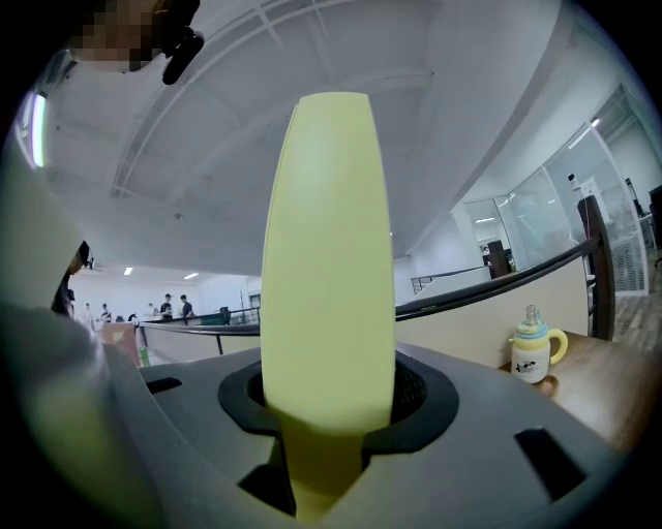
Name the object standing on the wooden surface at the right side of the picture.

It is a baby bottle with a yellow handle.

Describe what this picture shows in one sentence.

A fisheye view of a bright indoor space shows a tall pale yellow-green object rising from a dark holder on a grey surface, with a baby bottle on a wooden surface to the right and people in the background.

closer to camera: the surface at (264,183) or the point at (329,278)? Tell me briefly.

Closer: the point at (329,278)

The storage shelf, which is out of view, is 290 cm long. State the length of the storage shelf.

The storage shelf is 290 cm long.

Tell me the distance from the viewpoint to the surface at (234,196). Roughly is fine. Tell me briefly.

281 cm, roughly.

